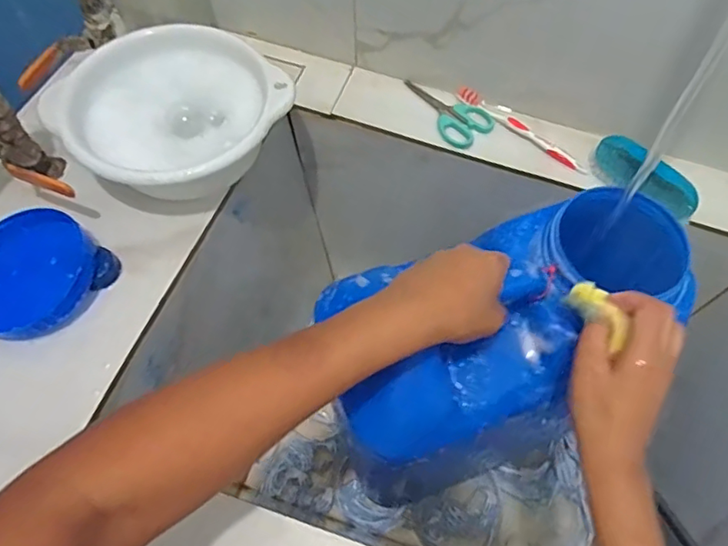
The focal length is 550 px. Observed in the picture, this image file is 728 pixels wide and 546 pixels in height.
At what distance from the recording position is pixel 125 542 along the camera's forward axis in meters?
0.29

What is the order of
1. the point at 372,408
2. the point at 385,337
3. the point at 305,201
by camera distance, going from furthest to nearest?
the point at 305,201
the point at 372,408
the point at 385,337

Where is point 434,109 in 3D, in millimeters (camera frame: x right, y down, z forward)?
(86, -196, 652)

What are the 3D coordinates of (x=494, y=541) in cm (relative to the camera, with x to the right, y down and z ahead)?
(19.2, 39.0, 80.6)

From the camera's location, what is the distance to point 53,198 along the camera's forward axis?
0.62 meters

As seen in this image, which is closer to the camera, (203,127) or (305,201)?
(203,127)

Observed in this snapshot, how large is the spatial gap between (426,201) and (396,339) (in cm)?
38.9

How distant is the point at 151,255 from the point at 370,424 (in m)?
0.30

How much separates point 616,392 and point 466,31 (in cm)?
41.2

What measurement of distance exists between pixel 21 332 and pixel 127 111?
22.8 cm

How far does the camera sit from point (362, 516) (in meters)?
0.82

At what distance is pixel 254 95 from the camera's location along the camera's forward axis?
0.58m

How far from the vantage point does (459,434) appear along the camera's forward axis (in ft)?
1.44

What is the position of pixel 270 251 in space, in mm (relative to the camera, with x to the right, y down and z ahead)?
(-126, -31, 781)

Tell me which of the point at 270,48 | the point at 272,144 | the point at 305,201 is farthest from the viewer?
the point at 305,201

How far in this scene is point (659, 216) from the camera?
1.528 ft

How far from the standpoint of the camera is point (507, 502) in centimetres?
81.9

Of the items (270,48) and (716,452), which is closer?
(716,452)

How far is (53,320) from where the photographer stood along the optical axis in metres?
0.51

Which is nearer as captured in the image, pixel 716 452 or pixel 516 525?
pixel 716 452

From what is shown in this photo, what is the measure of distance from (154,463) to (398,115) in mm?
480

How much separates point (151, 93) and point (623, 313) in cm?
49.4

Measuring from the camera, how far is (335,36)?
667 mm
